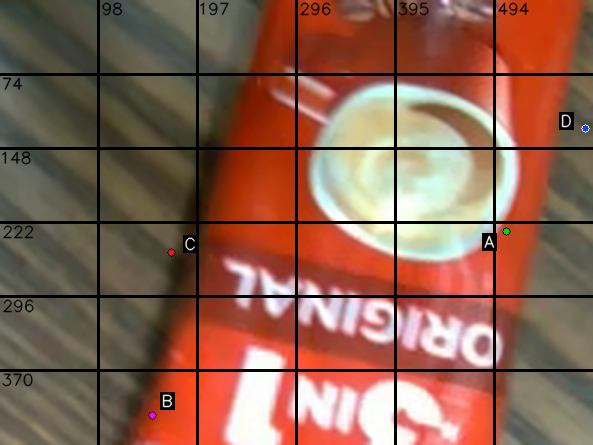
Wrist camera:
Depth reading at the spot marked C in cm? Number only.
9.8

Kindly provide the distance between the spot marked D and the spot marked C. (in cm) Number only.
4.4

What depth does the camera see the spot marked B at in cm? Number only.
8.9

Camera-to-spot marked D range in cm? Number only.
10.1

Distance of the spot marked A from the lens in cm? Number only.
8.8

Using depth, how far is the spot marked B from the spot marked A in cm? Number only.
3.6

